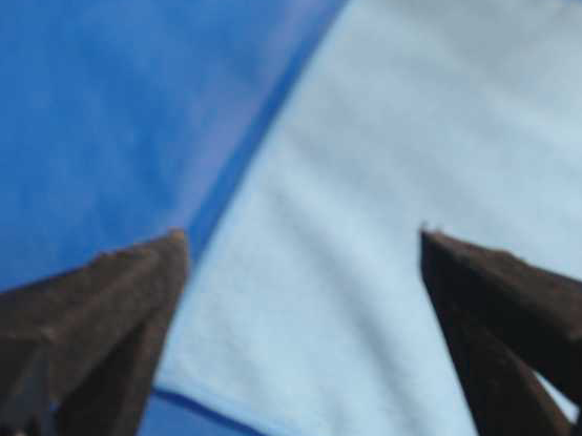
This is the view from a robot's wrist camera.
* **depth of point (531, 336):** 9.8 centimeters
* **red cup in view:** No
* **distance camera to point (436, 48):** 33.9 centimeters
